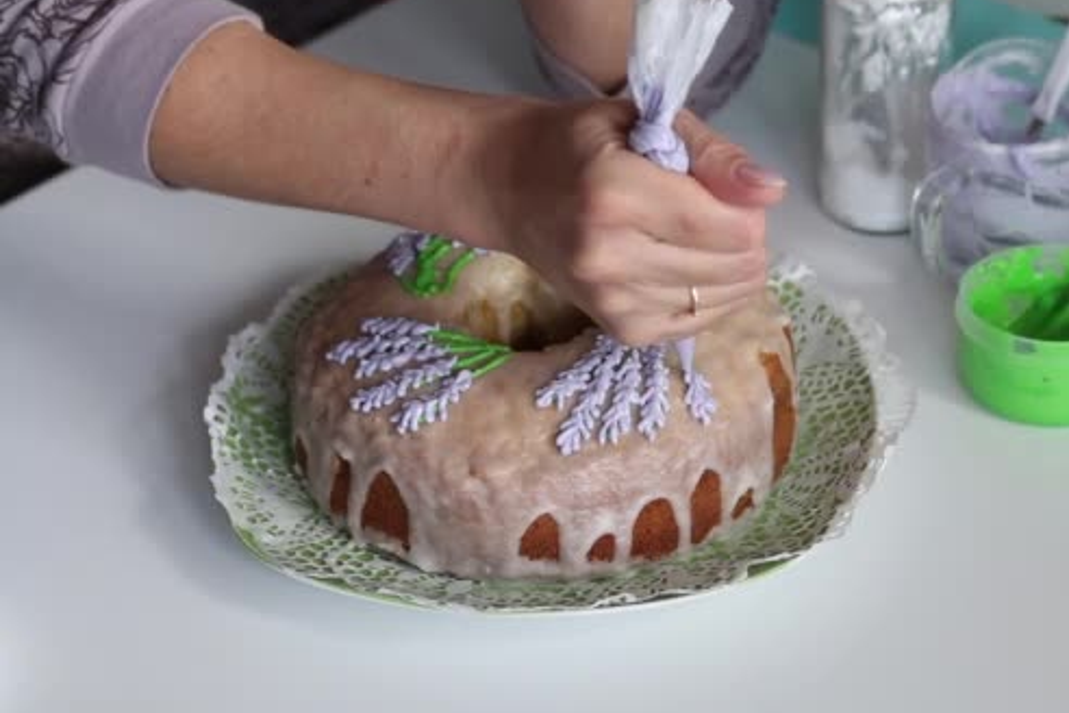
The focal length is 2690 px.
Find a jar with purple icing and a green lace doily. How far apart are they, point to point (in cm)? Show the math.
Jar with purple icing: pixel (1007, 161), depth ≈ 133.8 cm
Green lace doily: pixel (759, 546), depth ≈ 122.2 cm
Difference in the image plane ≈ 22.3 cm
Depth difference = 133.8 - 122.2 = 11.6 cm
Distance = √(difference in the image plane² + depth difference²) = √(22.3² + 11.6²) = 25.1 cm
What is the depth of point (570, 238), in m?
1.119
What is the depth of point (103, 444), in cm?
133.4
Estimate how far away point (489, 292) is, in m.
1.291
